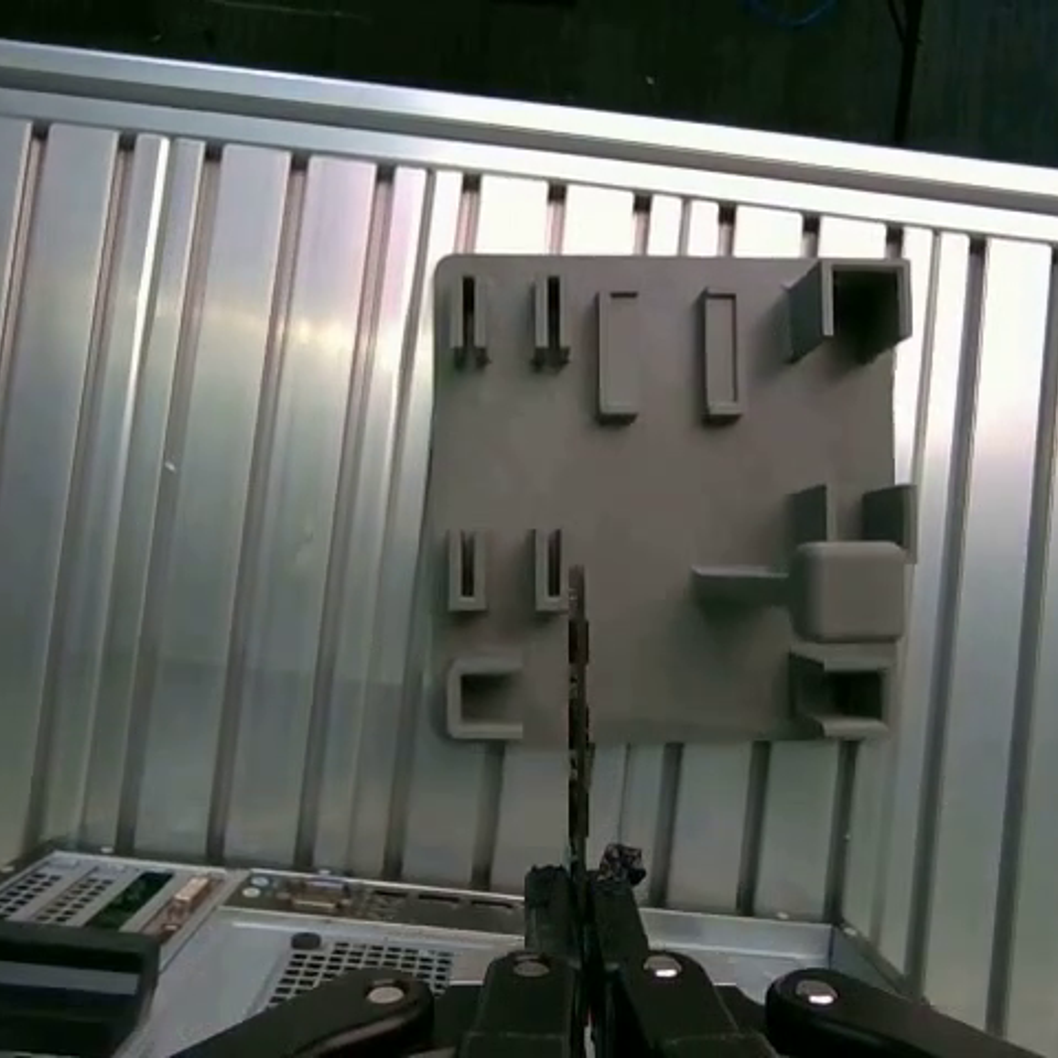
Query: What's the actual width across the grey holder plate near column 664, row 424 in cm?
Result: 20.2
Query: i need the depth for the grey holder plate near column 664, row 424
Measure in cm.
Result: 38.9
